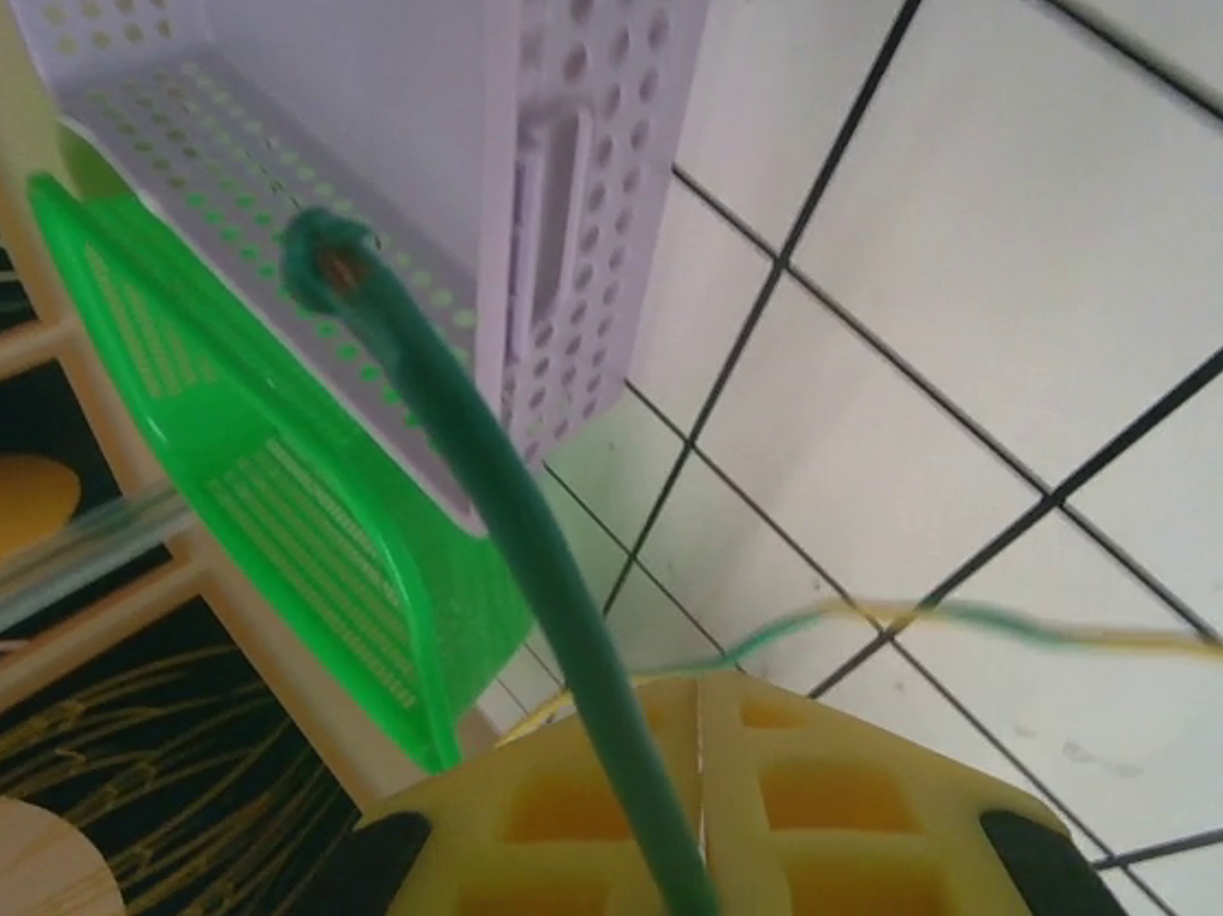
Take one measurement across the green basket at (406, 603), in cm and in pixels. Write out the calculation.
Real size ≈ 37.9 cm
Edges: (38, 218), (484, 685)
Size in the image = √((484 − 38)² + (685 − 218)²) = 646 px
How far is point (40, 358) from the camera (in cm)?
63.3
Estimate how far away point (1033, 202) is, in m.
0.195
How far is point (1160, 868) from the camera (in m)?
0.268
